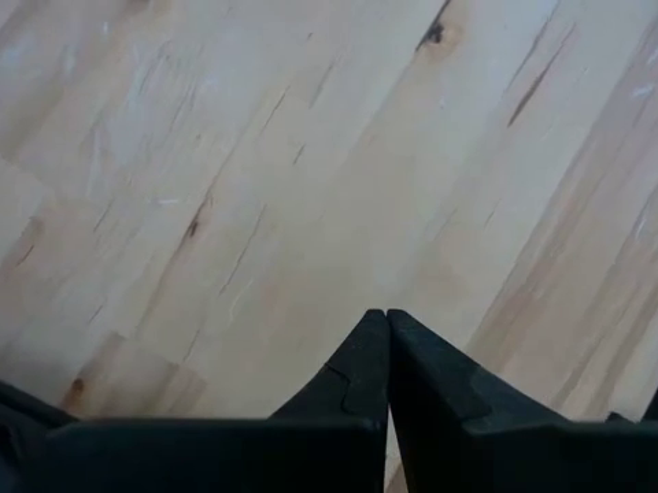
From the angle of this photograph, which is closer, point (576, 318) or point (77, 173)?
point (77, 173)

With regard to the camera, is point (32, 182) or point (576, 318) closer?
point (32, 182)

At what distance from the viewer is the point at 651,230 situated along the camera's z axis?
21.1 centimetres

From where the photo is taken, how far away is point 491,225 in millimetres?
195

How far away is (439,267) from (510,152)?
6.1cm

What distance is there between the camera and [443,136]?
0.621 ft

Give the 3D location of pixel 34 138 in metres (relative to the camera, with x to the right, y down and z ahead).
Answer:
(-0.106, -0.039, 0.160)

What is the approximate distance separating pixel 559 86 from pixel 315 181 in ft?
0.395

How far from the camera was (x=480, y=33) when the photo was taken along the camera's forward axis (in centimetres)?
19.1

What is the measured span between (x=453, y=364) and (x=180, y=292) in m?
0.127

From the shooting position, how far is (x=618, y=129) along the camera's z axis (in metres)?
0.205

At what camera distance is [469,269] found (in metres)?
0.194

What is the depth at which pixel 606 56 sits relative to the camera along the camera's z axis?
7.99 inches

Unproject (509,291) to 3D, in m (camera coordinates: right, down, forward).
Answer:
(0.081, 0.020, 0.198)

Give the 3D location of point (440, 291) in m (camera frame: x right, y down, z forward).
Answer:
(0.048, 0.019, 0.191)

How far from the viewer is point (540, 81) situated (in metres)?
0.197

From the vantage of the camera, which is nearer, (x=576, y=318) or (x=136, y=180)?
(x=136, y=180)

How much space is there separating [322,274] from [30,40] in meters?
0.137

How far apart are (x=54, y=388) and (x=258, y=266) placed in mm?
88

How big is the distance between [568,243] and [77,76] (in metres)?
0.215

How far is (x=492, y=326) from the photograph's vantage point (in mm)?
197
